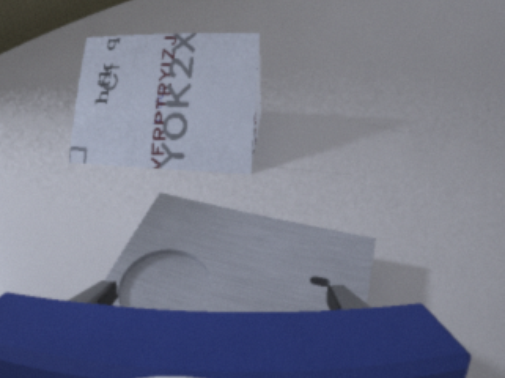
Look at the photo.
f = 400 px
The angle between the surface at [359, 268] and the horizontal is 0 deg.
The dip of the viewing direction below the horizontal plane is 45 deg.
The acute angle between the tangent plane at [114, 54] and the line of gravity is 47 deg.
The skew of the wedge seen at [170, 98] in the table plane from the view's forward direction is 82 deg.
